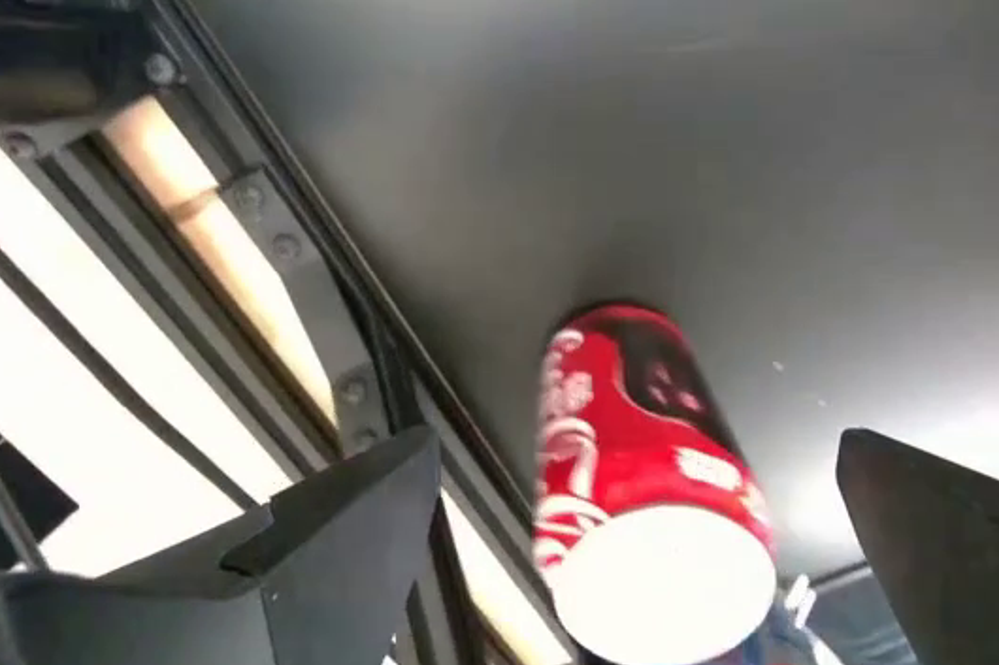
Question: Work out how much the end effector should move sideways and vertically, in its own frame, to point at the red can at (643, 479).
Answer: Go 0.6 centimeters to the right and 3.3 centimeters down.

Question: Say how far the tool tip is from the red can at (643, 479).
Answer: That's about 5.5 centimeters.

